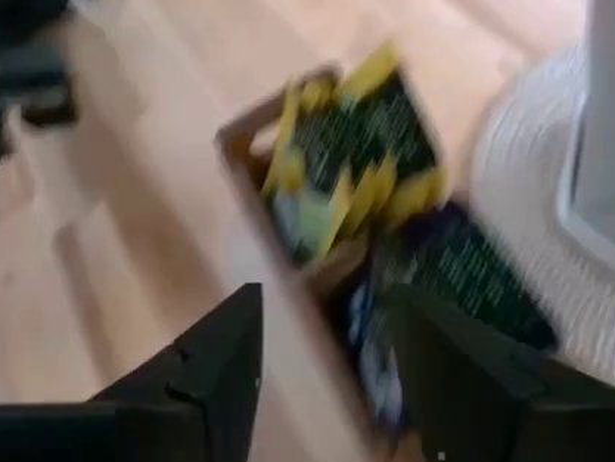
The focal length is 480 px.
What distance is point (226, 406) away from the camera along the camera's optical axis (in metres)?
0.068

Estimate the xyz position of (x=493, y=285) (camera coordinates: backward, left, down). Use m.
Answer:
(-0.169, -0.064, 0.019)

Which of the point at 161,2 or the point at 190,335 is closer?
the point at 190,335

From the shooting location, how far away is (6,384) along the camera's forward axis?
0.916 ft

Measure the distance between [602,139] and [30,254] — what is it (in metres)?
0.331

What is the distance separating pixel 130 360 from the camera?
26.6 cm

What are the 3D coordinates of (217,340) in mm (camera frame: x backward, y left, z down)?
(-75, 14, 17)

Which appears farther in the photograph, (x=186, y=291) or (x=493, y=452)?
(x=186, y=291)

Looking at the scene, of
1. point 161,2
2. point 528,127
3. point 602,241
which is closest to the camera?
point 602,241

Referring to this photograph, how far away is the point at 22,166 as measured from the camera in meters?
0.352

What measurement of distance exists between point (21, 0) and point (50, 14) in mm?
24

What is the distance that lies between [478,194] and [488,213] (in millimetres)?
12

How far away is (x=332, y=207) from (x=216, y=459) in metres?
0.149

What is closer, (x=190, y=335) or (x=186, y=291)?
(x=190, y=335)

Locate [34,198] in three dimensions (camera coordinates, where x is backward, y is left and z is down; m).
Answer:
(-0.335, 0.198, -0.023)

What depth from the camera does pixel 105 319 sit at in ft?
0.921

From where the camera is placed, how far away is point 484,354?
71 millimetres

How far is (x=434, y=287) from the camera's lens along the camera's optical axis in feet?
0.572

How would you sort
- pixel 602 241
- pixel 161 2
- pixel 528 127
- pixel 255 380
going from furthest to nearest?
pixel 161 2 > pixel 528 127 > pixel 602 241 > pixel 255 380

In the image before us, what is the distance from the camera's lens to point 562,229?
221mm

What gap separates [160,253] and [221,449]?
0.238 meters

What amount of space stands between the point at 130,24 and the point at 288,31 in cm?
14.6

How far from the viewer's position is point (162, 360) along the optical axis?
6.8 centimetres
